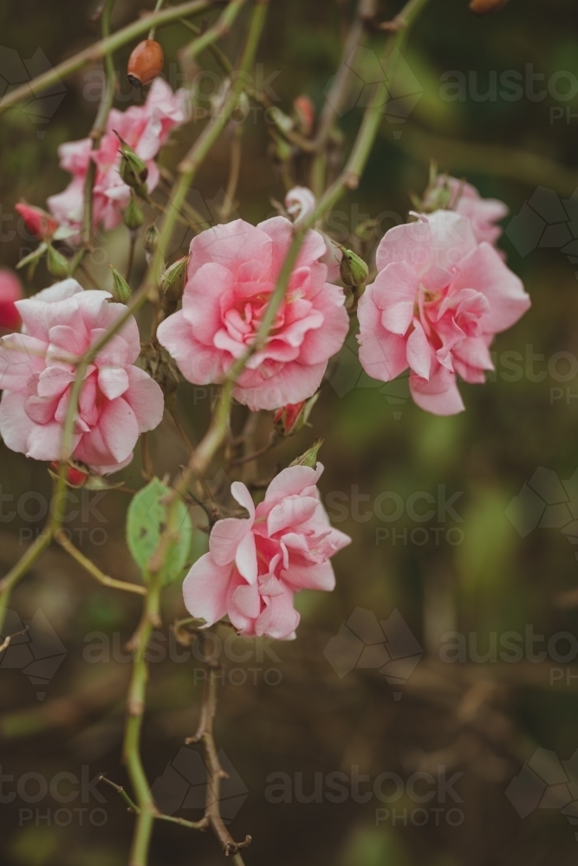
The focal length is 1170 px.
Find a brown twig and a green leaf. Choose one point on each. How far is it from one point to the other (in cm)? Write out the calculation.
Brown twig: pixel (215, 768), depth ≈ 33.8 cm
Green leaf: pixel (157, 528), depth ≈ 31.8 cm
Gap across the image ≈ 7.2 cm
Depth gap = 33.8 − 31.8 = 2.0 cm
Total distance = √(gap across the image² + depth gap²) = √(7.2² + 2.0²) = 7.5 cm
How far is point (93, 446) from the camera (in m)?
0.34
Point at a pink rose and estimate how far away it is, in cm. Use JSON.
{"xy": [436, 309], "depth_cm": 36.0}
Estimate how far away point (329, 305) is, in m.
0.34
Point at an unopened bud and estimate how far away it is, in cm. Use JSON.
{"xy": [133, 169], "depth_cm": 36.4}
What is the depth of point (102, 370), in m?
0.33
